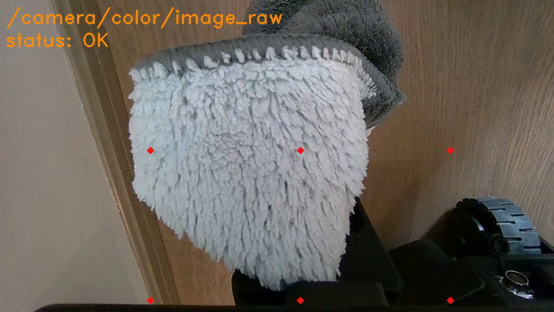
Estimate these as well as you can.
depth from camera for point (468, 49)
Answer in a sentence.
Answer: Measured from the camera, point (468, 49) is 16.0 inches away.
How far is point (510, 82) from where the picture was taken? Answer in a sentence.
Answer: Along the camera's viewing axis, point (510, 82) is 16.5 inches out.
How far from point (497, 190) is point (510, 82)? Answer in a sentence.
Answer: A straight line from point (510, 82) to point (497, 190) would be 7.1 inches long.
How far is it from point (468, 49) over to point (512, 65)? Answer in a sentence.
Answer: A string stretched from point (468, 49) to point (512, 65) would measure 2.7 inches.
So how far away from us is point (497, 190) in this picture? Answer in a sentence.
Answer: Along the camera's viewing axis, point (497, 190) is 18.8 inches out.
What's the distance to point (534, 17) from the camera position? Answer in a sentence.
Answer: The picture puts point (534, 17) at a depth of 15.3 inches.
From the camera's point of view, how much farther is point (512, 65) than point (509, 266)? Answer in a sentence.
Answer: Relative to the camera, point (512, 65) is deeper than point (509, 266) by 2.9 inches.
